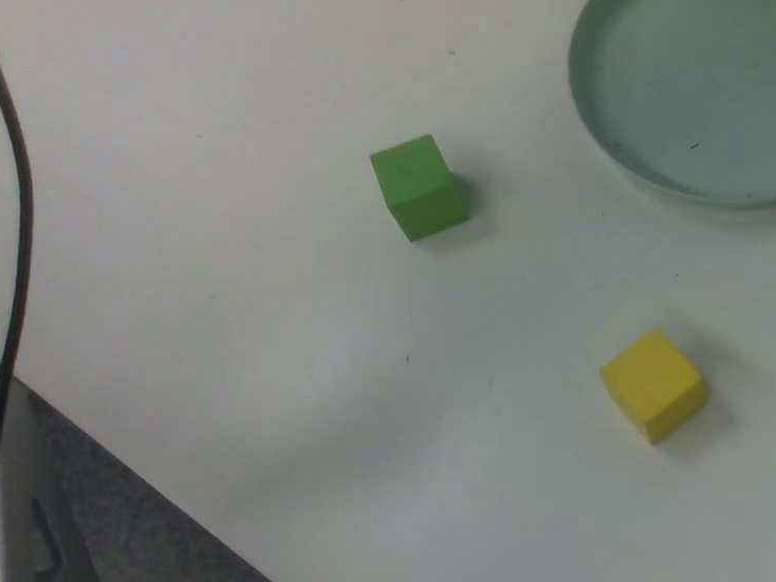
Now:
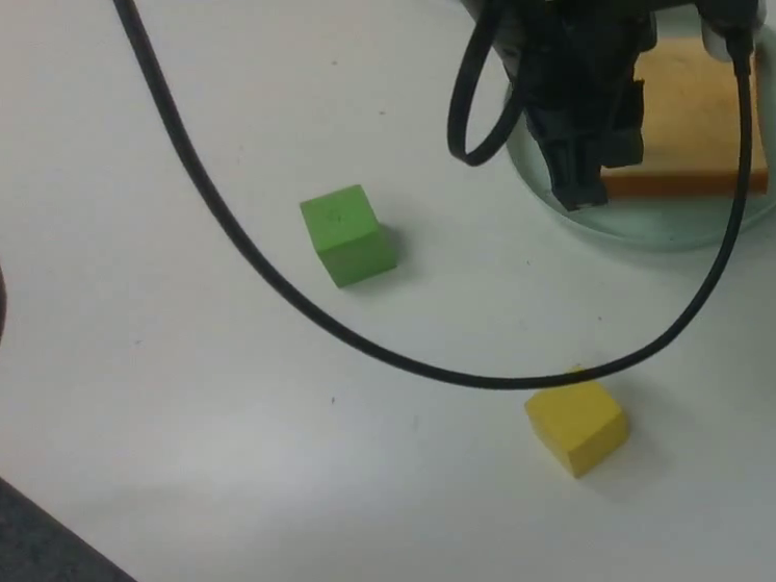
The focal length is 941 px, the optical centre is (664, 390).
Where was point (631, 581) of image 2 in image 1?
[711, 556]
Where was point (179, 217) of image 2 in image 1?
[247, 166]
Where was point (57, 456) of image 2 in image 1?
[139, 417]
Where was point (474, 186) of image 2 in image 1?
[546, 136]
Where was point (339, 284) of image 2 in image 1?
[411, 238]
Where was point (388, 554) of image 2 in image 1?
[466, 522]
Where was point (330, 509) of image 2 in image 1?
[407, 475]
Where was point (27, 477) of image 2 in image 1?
[111, 438]
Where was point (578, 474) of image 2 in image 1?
[655, 440]
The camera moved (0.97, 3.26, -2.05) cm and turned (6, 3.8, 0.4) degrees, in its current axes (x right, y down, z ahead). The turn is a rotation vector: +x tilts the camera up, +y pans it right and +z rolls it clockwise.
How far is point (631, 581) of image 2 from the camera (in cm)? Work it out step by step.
In image 1: (711, 556)
Lens distortion: small
Corrected for the turn = (711, 556) rotated by (-6, -3.8, -0.4) degrees = (650, 660)
Parallax in y = 660 - 581 = 79 px
Pixels from centre = 660 - 390 = 270 px
Depth = (focal length * move down - pixels from centre * move ahead) / parallax = (941 * 3.26 - 270 * (-2.05)) / 79 = (3067.66 - (-553.5)) / 79 = 3621.16 / 79 = 45.8 cm
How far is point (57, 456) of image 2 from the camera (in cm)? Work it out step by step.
In image 1: (139, 417)
Lens distortion: small
Corrected for the turn = (139, 417) rotated by (-6, -3.8, -0.4) degrees = (49, 524)
Parallax in y = 524 - 456 = 68 px
Pixels from centre = 524 - 390 = 134 px
Depth = (focal length * move down - pixels from centre * move ahead) / parallax = (941 * 3.26 - 134 * (-2.05)) / 68 = (3067.66 - (-274.7)) / 68 = 3342.36 / 68 = 49.2 cm
